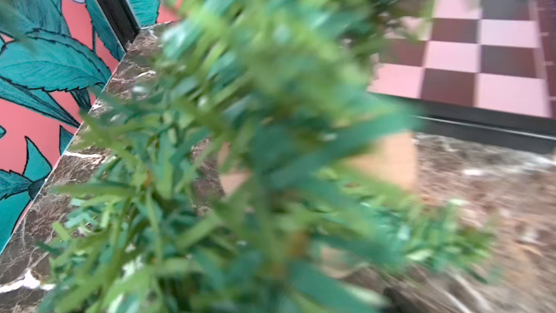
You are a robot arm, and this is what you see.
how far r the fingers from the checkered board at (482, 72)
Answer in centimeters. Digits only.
21.4
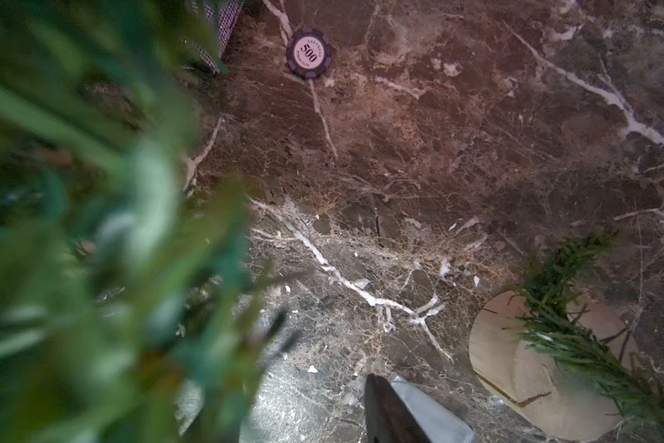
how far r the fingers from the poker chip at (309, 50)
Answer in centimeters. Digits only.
25.0
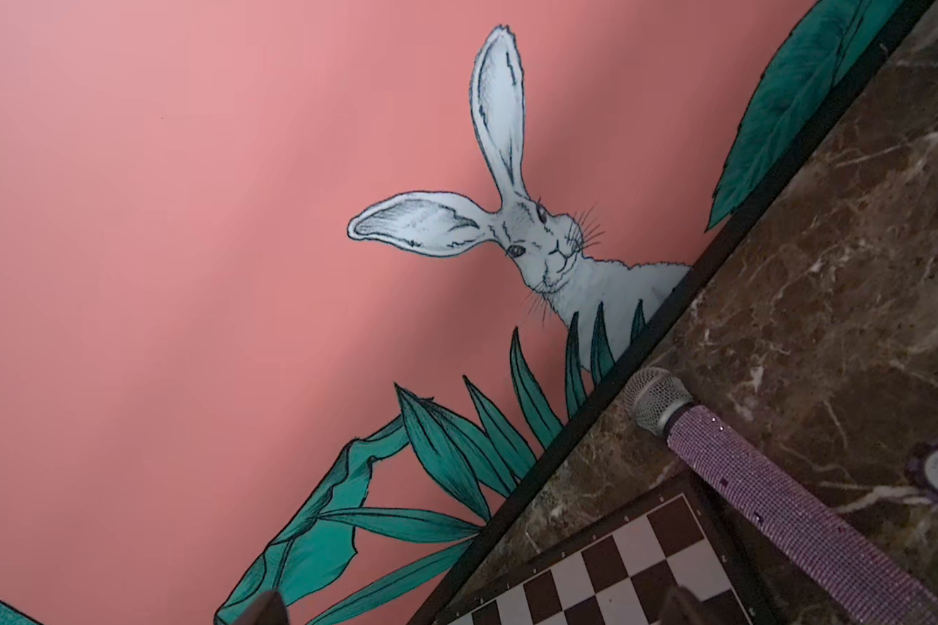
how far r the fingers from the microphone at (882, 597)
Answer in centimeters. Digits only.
29.2
